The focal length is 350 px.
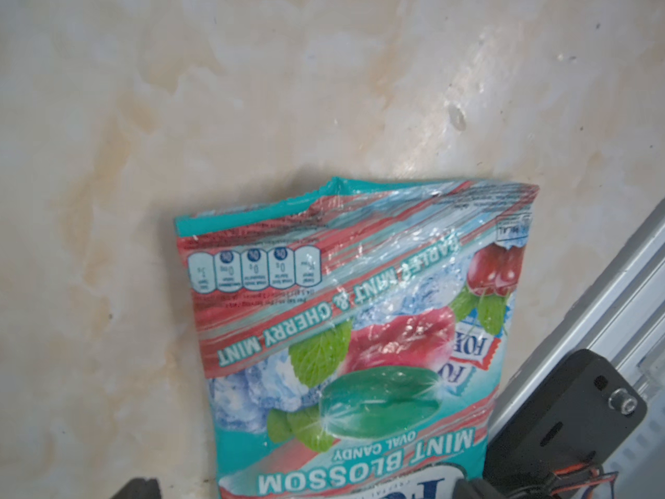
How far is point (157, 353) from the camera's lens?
11.9cm

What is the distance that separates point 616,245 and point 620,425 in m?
0.094

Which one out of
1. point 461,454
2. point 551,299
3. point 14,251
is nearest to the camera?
point 14,251

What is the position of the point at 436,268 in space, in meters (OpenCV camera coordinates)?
(0.035, 0.007, 0.126)

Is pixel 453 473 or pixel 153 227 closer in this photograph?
pixel 153 227

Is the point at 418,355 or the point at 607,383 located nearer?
the point at 418,355

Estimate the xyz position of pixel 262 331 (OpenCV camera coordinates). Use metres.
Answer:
(-0.024, 0.026, 0.113)

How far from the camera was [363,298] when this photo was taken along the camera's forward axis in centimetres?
12.0

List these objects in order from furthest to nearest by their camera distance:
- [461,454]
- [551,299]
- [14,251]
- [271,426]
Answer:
[551,299] → [461,454] → [271,426] → [14,251]

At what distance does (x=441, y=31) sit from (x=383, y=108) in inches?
1.14

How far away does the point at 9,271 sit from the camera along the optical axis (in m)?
0.098

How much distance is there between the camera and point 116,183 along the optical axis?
10.4 cm

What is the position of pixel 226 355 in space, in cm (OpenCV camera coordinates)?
(-3.6, 3.4, 11.2)

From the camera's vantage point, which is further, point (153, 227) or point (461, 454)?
point (461, 454)

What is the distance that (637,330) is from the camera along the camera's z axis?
0.204m

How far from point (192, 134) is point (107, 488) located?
0.133 metres

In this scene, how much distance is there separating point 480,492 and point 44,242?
136mm

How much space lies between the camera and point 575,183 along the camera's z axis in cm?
16.5

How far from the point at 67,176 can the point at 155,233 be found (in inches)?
1.11

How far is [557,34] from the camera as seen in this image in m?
0.144

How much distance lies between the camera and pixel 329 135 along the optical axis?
4.86 inches

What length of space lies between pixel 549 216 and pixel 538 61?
58 mm

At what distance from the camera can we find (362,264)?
11.8 centimetres
